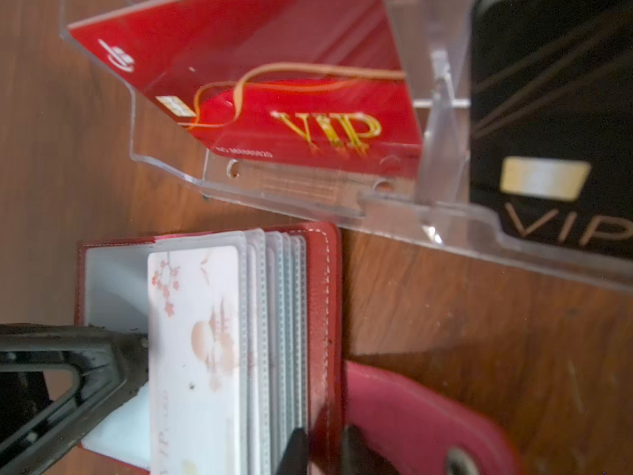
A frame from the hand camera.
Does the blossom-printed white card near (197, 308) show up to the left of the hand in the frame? Yes.
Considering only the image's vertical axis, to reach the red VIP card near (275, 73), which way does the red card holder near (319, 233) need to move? Up.
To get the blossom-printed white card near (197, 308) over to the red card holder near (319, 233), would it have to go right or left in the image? Right.
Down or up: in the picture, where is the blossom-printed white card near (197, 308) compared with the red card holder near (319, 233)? Down.
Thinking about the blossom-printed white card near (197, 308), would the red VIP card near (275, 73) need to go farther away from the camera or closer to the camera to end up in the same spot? Farther.
